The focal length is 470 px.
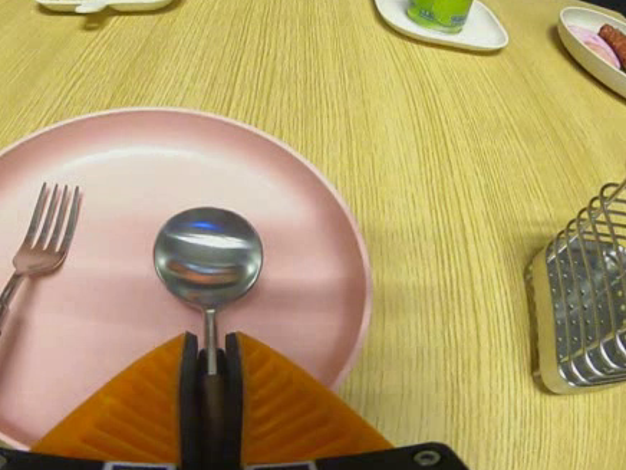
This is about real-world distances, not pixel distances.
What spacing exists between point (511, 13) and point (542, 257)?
0.416 m

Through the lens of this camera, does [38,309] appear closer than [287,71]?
Yes

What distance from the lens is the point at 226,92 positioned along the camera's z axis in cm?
31.4

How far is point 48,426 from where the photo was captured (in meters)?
0.153

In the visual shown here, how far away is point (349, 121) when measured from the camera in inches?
12.34

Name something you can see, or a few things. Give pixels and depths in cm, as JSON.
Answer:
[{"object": "small white dish", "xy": [487, 35], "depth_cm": 41.7}]

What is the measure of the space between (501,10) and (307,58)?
306 mm

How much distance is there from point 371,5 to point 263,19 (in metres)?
0.128

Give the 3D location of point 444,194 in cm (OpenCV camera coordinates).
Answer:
(8.2, -2.5, 28.3)

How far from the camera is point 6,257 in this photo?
0.645 feet

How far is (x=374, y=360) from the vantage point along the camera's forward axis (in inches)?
8.29

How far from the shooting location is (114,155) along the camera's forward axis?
0.247 meters

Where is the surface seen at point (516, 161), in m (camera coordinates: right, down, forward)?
(0.148, -0.052, 0.313)

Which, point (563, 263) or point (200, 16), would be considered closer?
point (563, 263)

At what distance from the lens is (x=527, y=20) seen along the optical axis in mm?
474

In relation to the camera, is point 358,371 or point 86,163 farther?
point 86,163

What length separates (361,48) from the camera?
1.244 feet

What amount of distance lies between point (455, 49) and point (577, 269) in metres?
0.288
